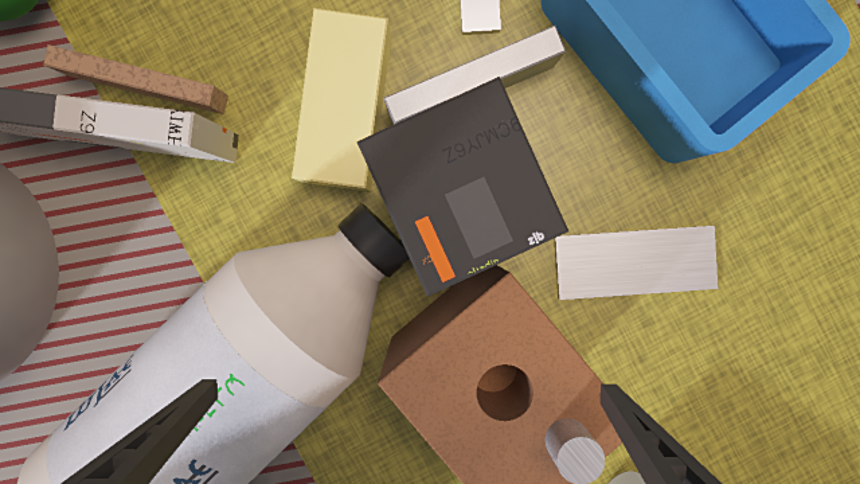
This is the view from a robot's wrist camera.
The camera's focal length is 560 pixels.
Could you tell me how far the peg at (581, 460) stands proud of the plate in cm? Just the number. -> 1.7
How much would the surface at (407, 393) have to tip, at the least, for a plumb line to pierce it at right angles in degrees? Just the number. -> 0
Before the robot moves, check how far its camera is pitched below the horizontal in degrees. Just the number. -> 89
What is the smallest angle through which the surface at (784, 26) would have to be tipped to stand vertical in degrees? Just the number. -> 0
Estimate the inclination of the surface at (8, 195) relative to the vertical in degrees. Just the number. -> 8
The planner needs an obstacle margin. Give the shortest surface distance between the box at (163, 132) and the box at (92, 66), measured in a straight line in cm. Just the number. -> 0.9
